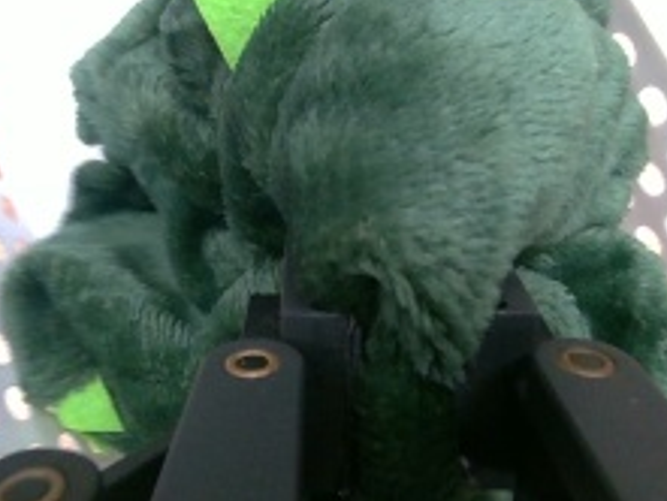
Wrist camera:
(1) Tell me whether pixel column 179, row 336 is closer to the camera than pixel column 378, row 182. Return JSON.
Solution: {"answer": false}
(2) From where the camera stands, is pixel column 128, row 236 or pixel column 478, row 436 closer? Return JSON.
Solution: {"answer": "pixel column 478, row 436"}
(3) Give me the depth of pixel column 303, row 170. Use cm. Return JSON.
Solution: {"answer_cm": 8.2}
